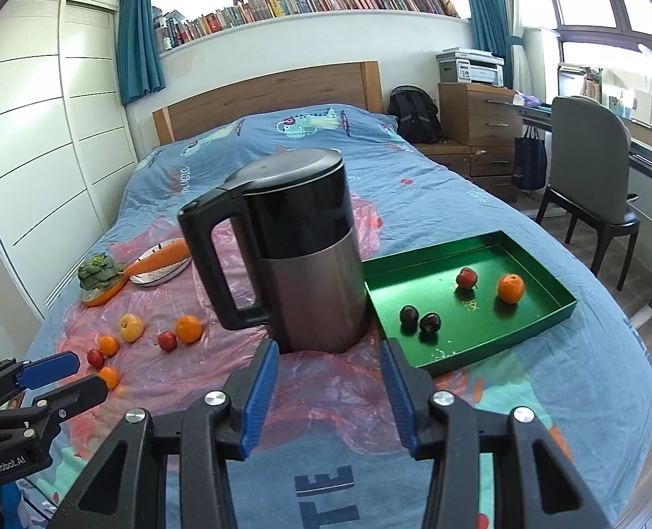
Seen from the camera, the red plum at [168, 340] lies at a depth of 38.5 cm.
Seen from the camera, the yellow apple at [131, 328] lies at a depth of 40.8 cm.
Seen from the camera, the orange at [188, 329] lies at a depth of 39.4 cm.
